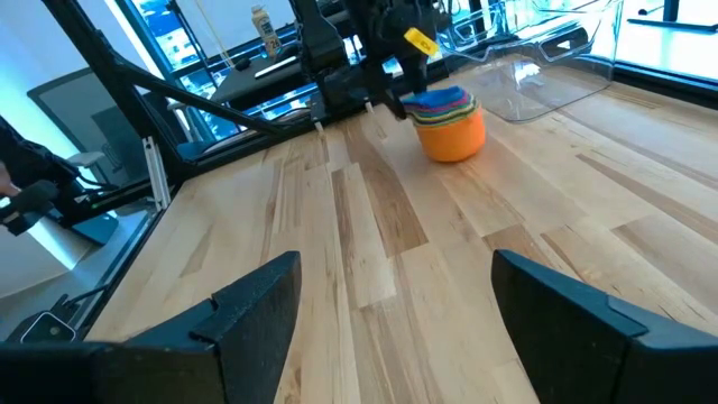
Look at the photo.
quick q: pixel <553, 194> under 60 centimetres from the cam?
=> Yes.
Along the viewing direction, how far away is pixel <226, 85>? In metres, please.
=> 1.181 metres.
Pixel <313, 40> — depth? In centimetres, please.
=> 63.7 centimetres.
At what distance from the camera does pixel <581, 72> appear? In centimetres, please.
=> 47.2 centimetres.
